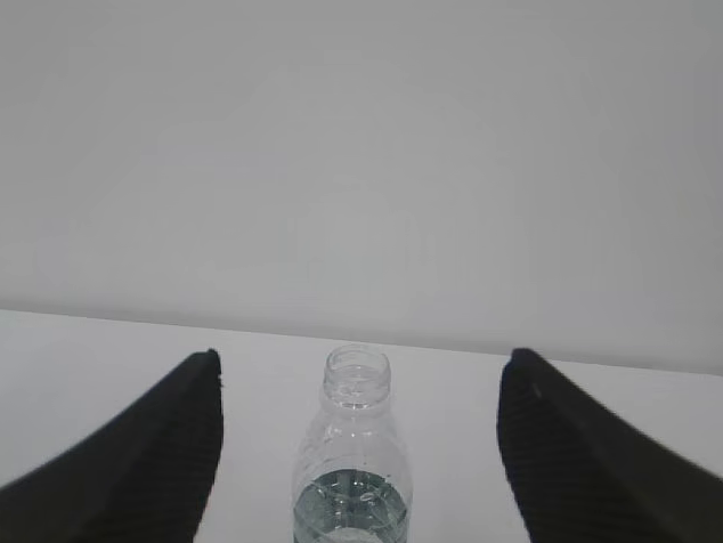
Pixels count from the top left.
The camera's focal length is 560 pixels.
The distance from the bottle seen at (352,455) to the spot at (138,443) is 17.8 cm.
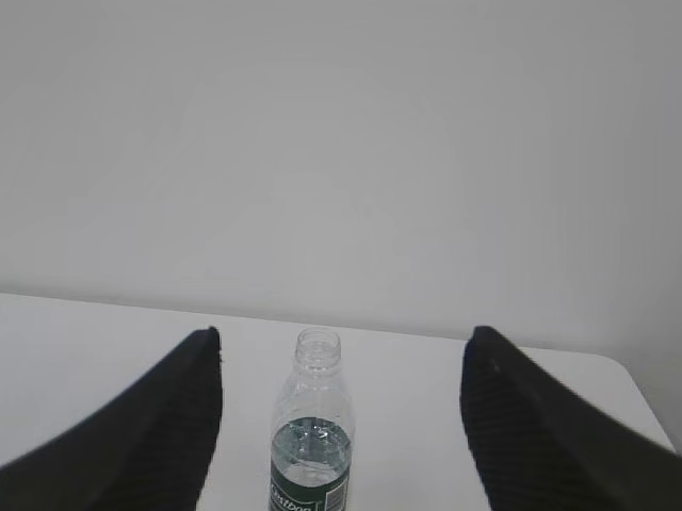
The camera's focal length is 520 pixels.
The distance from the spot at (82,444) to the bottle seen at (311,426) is 27.9 cm.
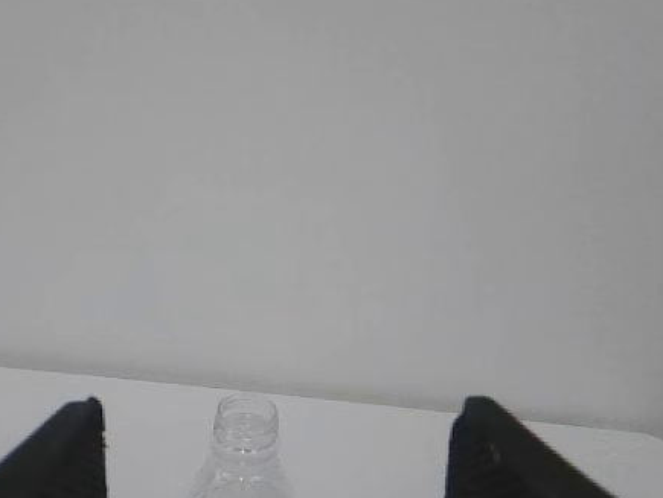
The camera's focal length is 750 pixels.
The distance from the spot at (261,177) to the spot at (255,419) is 28.3 cm.
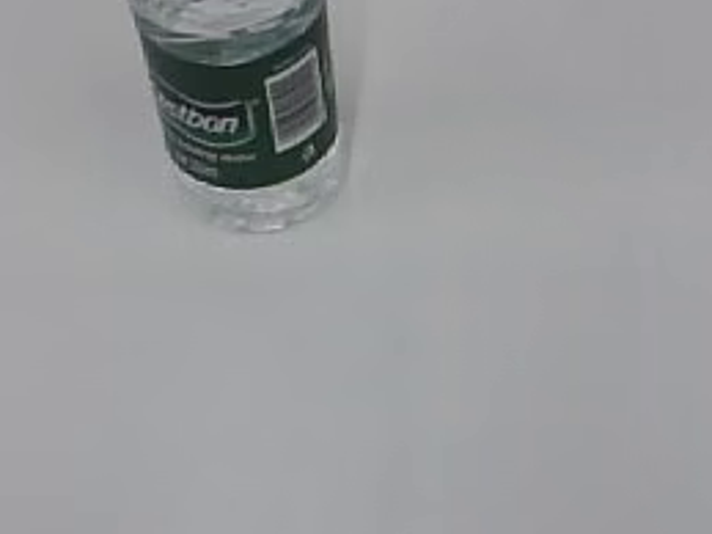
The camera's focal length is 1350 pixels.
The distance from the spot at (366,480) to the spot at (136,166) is 15.6 cm.
